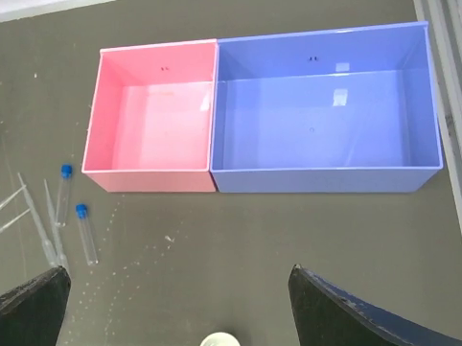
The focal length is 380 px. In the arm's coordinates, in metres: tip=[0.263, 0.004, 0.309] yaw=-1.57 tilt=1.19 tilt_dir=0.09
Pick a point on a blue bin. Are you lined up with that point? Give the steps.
Blue bin: pixel (323, 172)
Going straight down, the gripper lands at: (236, 319)
Error right in the image ~ 0.101 m
Error up in the image ~ 0.143 m
Image right, in the arm's axes = (cos(yaw), sin(yaw)) = (cos(-1.57), sin(-1.57)) = (0.001, -1.000)
Image up, in the arm's axes = (-sin(yaw), cos(yaw)) = (1.000, 0.001)
Move = error right * image right + error up * image up = 0.101 * (0.001, -1.000) + 0.143 * (1.000, 0.001) = (0.143, -0.101) m
New position = tip + move = (0.263, 0.004) + (0.143, -0.101) = (0.406, -0.097) m
Length of the move = sqrt(0.143**2 + (-0.101)**2) = 0.175 m
Lined up (within 0.02 m)? 0.175 >= 0.02, so no
